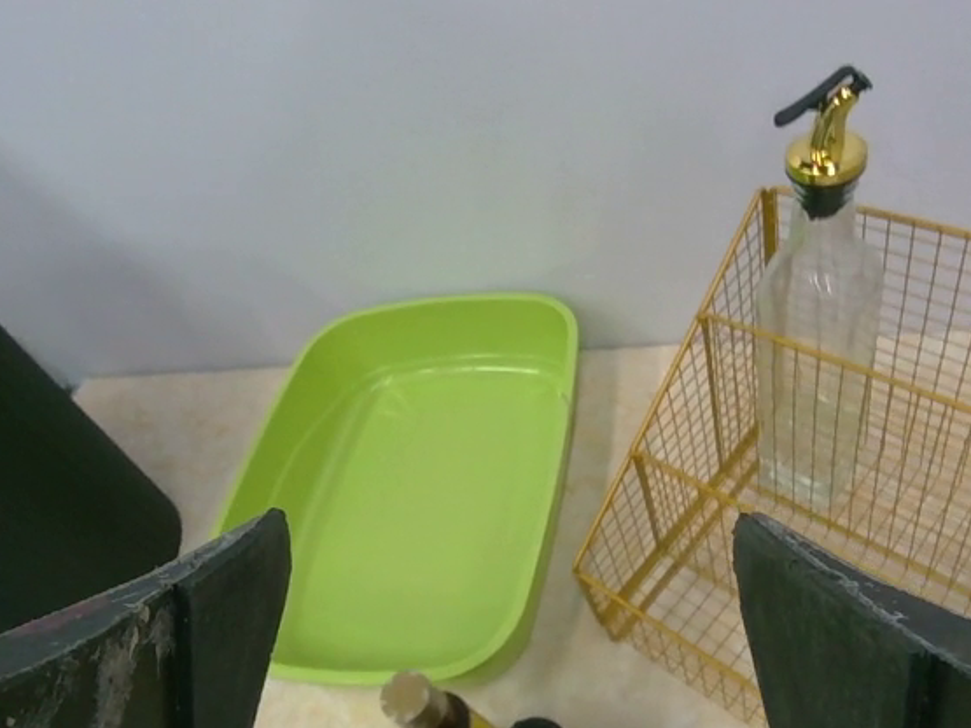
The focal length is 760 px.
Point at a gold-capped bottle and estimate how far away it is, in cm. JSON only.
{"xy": [821, 280], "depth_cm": 38.0}
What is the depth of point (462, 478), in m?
0.669
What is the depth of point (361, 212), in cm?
65.7
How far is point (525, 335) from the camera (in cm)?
69.9
